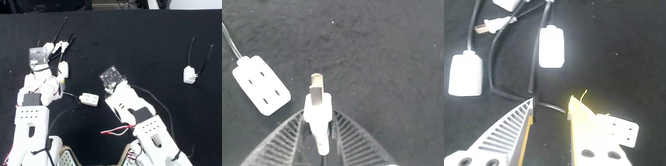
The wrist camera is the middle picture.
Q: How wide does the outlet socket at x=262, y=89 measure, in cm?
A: 3.1
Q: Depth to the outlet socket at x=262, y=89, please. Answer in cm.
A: 17.0
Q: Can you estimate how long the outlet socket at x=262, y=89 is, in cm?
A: 5.9
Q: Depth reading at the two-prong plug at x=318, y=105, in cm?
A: 11.4
